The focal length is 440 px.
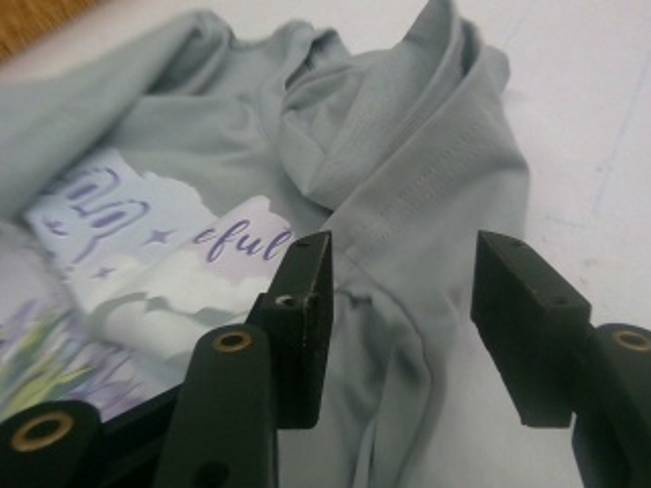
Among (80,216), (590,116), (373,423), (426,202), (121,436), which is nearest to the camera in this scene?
(121,436)

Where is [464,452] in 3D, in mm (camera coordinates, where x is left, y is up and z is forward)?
(-40, -59, 123)

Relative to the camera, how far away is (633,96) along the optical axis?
19.3cm

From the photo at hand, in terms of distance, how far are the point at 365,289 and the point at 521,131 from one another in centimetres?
11.8

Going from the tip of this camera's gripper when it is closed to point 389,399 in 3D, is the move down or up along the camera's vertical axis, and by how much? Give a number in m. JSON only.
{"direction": "down", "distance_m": 0.034}

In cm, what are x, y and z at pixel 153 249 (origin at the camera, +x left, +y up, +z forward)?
(7.2, -0.2, 19.3)

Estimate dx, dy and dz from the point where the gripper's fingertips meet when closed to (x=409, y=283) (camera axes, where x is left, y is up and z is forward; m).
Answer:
(-0.007, -0.006, 0.019)

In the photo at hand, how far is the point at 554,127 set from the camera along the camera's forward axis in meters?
0.193

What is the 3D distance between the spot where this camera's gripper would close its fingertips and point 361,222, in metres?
0.039

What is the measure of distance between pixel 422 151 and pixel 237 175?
10.0 centimetres

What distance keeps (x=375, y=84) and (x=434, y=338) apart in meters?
0.111

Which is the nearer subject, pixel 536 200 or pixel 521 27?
pixel 536 200

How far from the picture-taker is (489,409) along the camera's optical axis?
128mm

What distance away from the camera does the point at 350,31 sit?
0.293 meters

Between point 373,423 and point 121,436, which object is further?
point 373,423

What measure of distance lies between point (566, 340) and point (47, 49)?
45.8cm

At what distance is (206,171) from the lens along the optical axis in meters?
0.219

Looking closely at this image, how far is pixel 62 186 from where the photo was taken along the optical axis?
23.0cm

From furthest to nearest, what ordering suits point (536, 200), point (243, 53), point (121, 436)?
point (243, 53), point (536, 200), point (121, 436)

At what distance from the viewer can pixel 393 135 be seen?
163mm

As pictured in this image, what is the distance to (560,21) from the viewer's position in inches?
9.61

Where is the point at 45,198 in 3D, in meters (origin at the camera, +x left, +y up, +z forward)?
(0.135, 0.022, 0.226)

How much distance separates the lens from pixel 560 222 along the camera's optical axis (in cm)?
16.1

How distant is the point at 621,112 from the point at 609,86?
0.021 meters

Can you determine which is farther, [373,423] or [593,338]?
[373,423]

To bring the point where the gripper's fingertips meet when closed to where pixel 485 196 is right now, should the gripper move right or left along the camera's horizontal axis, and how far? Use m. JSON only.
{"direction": "right", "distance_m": 0.035}

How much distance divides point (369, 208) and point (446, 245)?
28mm
